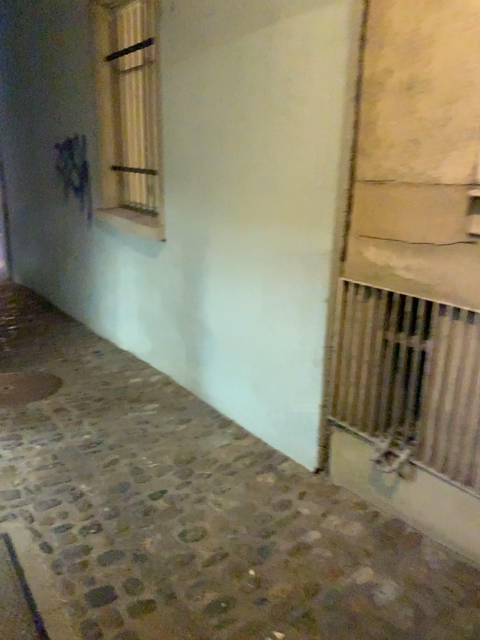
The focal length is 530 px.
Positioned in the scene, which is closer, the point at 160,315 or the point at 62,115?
the point at 160,315

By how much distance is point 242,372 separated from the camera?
2.80 meters

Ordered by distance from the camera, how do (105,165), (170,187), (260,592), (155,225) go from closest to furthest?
(260,592) < (170,187) < (155,225) < (105,165)

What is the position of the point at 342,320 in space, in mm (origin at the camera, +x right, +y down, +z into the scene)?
(418, 28, 2146)

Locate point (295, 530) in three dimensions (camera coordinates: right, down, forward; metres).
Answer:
(0.21, 0.82, 2.01)

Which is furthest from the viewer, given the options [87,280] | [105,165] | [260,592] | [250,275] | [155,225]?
[87,280]

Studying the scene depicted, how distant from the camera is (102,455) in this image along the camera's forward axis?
263 centimetres

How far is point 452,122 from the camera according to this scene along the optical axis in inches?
64.8

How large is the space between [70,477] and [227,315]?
3.65 ft

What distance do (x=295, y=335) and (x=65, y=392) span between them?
181 cm

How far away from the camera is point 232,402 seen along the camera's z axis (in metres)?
2.93

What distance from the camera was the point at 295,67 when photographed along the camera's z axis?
83.2 inches

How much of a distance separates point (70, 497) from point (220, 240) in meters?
1.44

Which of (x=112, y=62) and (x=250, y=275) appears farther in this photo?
(x=112, y=62)

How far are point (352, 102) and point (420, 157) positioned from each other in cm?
36

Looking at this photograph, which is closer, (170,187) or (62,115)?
(170,187)

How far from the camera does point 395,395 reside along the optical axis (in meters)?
2.04

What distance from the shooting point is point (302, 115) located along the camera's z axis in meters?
2.11

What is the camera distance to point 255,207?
98.5 inches

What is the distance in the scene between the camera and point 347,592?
1702mm

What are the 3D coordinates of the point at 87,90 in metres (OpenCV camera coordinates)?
(-1.26, -1.86, 4.43)

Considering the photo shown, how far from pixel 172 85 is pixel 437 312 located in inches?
83.8

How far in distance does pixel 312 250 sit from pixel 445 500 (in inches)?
41.3
